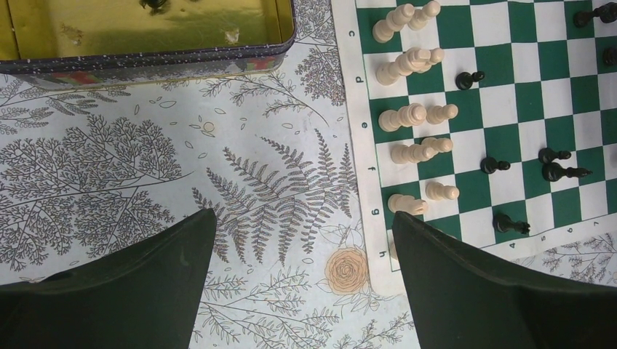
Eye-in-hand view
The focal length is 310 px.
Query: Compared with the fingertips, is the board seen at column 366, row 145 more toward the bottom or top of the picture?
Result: Top
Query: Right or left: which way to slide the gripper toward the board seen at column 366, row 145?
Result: Right
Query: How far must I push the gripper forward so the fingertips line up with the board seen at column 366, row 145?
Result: Approximately 10.5 cm
